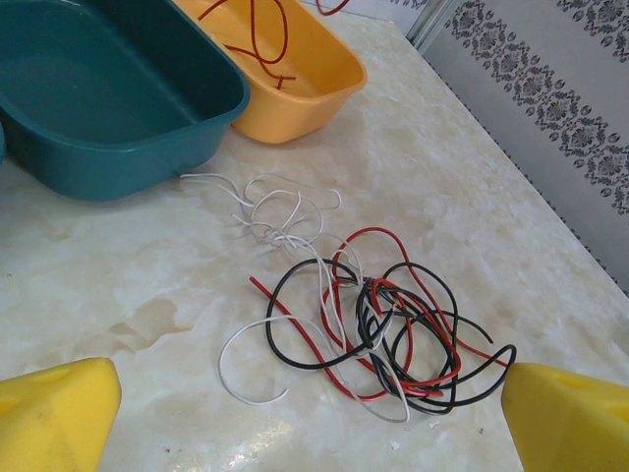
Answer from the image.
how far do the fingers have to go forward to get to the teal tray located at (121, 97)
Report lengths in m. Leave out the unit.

0.265

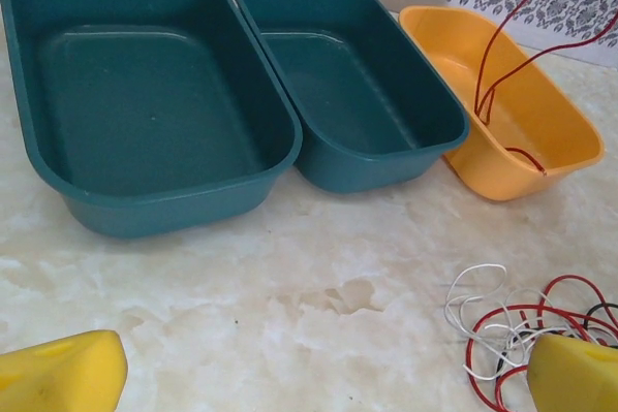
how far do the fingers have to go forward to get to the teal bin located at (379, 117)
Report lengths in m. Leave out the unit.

0.353

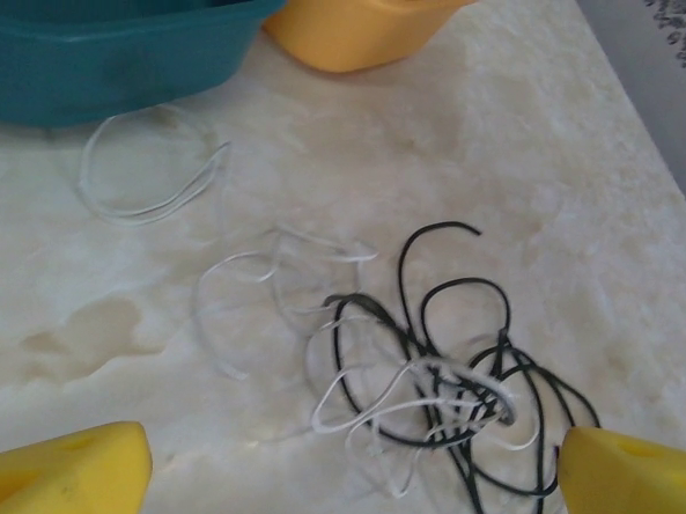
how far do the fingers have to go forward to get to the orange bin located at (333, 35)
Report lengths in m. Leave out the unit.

0.213

